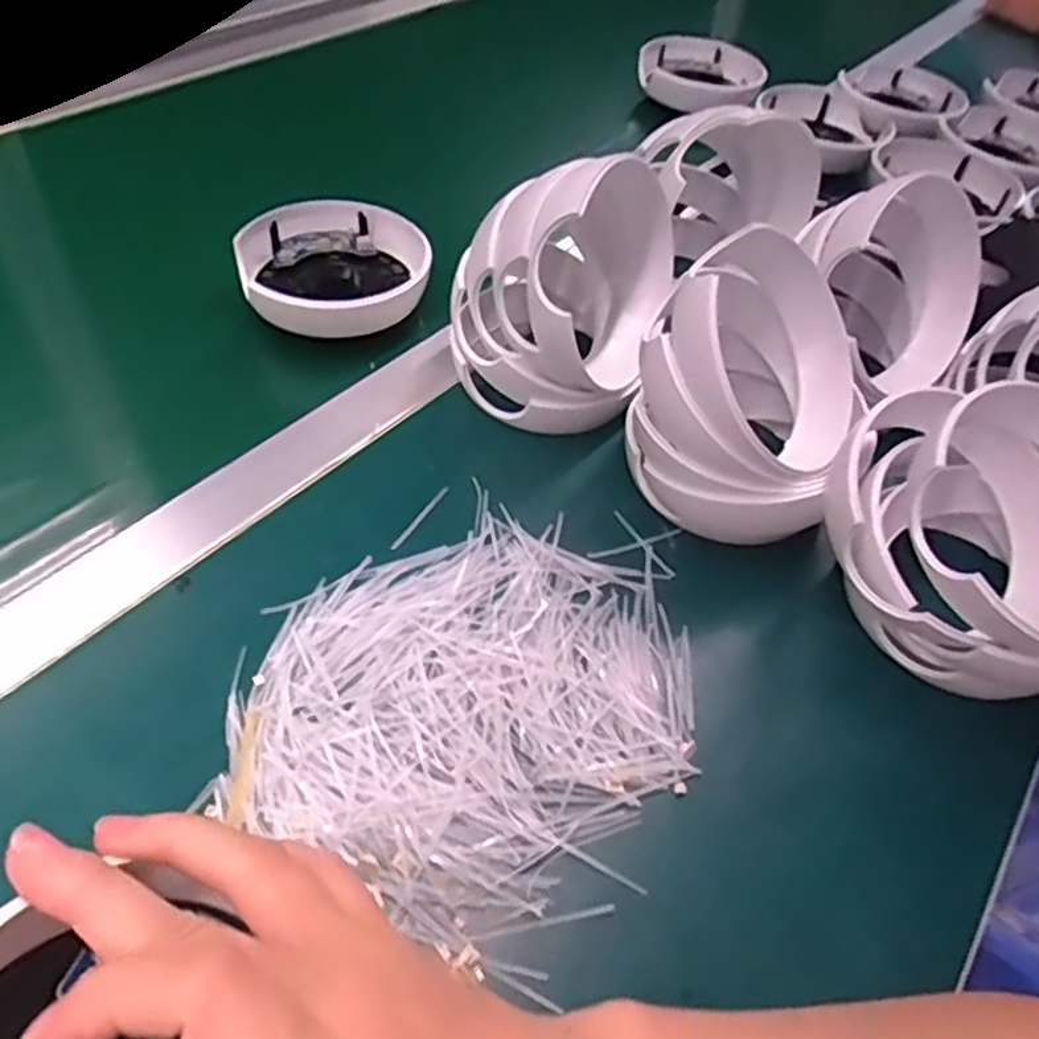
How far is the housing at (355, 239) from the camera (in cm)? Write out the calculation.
Edges: (235, 260), (433, 260)
Actual size ≈ 12.5 cm
Size in the image = 433 − 235 = 198 px
Focal length ≈ 810 px
Depth = focal length × actual size / size in the image = 810 × 12.5 / 198 = 51.1 cm
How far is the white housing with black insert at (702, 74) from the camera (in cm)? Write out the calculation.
Edges: (637, 74), (768, 74)
Actual size ≈ 12.2 cm
Size in the image = 768 − 637 = 131 px
Depth = focal length × actual size / size in the image = 810 × 12.2 / 131 = 75.4 cm
